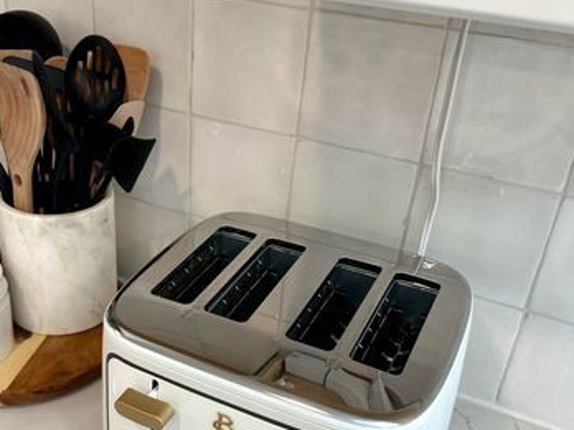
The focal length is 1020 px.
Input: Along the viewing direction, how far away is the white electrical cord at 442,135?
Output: 43.2 inches
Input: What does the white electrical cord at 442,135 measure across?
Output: 0.3 inches
